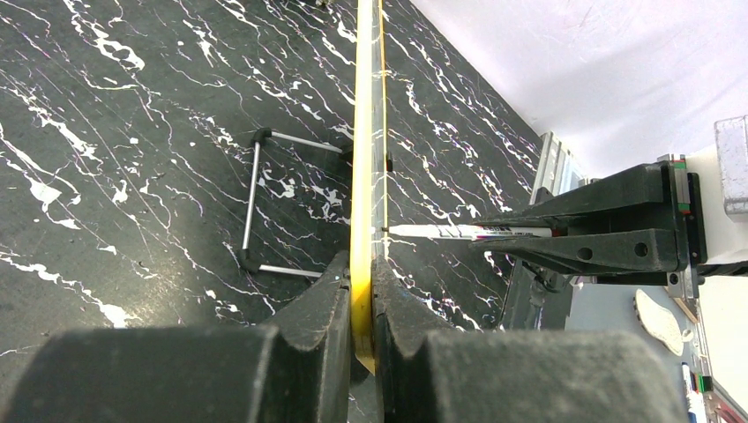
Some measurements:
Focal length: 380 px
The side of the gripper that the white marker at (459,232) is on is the right.
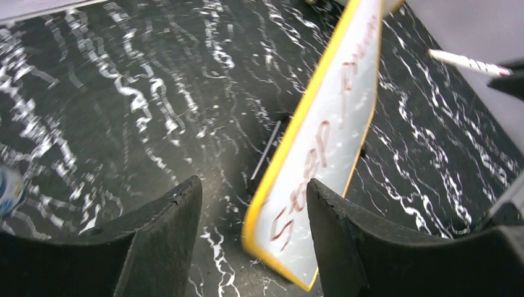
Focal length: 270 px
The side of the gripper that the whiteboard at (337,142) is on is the right.
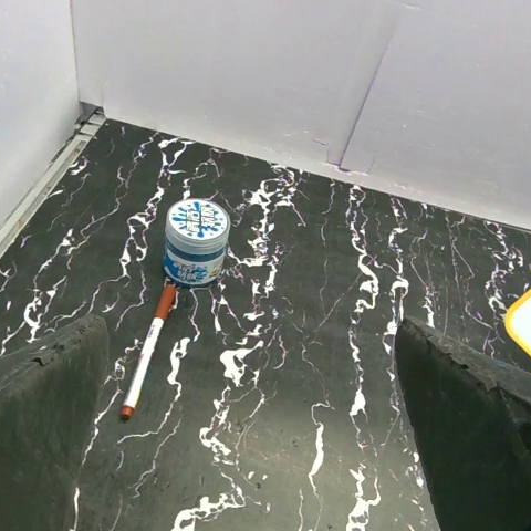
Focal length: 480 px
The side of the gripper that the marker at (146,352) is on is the left.
